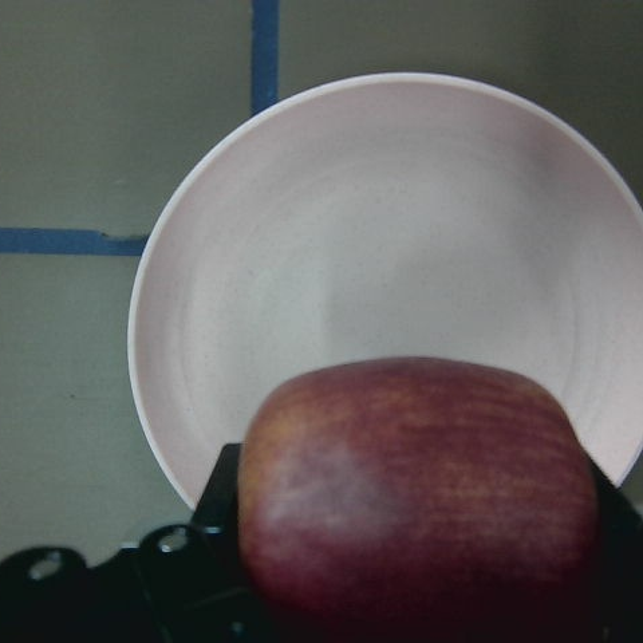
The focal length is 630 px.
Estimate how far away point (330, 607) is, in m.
0.112
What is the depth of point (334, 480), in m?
0.116
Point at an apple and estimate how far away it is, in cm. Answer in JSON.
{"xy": [417, 496], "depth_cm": 11.4}
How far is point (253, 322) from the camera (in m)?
0.249
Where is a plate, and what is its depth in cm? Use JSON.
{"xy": [387, 215], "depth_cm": 24.1}
